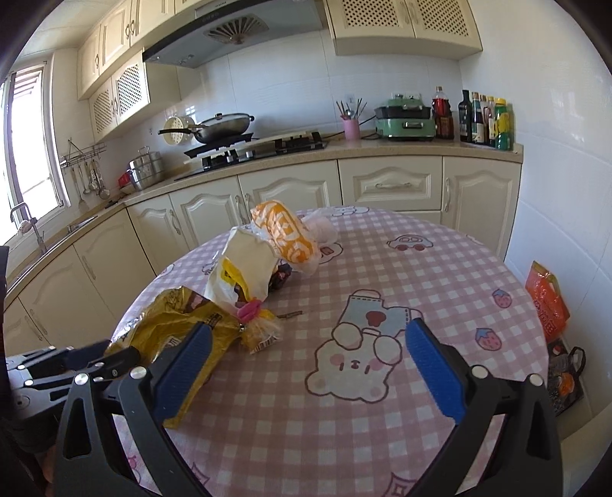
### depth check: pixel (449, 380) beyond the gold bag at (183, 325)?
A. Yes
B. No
B

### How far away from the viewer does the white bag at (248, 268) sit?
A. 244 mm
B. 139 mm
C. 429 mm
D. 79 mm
A

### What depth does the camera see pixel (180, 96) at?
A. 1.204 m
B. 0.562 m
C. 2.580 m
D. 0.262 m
A

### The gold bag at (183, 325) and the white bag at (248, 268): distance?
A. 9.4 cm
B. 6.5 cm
A

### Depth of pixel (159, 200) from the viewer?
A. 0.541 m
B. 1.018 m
B

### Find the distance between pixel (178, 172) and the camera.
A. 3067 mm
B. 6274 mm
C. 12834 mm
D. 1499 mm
D

